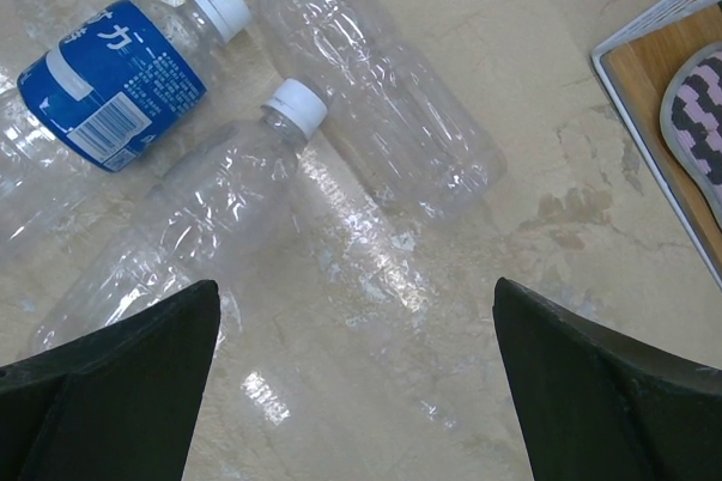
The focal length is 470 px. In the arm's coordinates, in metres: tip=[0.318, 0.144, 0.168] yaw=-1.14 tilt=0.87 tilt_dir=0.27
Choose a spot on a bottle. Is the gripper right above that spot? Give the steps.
Bottle: at (117, 83)
Spot straight below the gripper: (313, 256)
Offset right in the image: about -0.098 m
Offset up in the image: about 0.088 m
Image right, in the arm's axes = (cos(yaw), sin(yaw)) = (cos(-1.14), sin(-1.14)) = (0.418, -0.909)
Image up, in the arm's axes = (-sin(yaw), cos(yaw)) = (0.909, 0.418)
Move = offset right * image right + offset up * image up = -0.098 * (0.418, -0.909) + 0.088 * (0.909, 0.418) = (0.039, 0.126) m
Goal = tip + move = (0.318, 0.144) + (0.039, 0.126) = (0.357, 0.270) m
Distance to move = sqrt(0.039^2 + 0.126^2) = 0.132 m
Lined up (within 0.02 m)? 0.132 >= 0.02, so no
